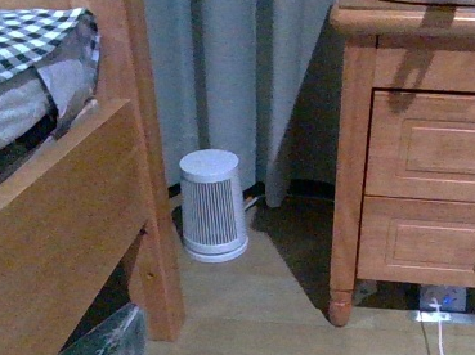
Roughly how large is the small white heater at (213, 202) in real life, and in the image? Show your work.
True span ≈ 21.1 cm
Endpoints: (211, 149), (216, 261)
Span in the image = √((216 − 211)² + (261 − 149)²) = 112 px
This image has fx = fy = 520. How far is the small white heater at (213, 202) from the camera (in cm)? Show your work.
Distance from the camera = focal length × true span / span in the image = 520 × 21.1 / 112 = 98.0 cm
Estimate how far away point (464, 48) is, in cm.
58.4
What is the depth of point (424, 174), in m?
0.67
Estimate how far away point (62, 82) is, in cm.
47.7
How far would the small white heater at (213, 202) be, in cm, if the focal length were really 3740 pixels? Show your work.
Distance from the camera = focal length × true span / span in the image = 3740 × 21.1 / 112 = 704.6 cm
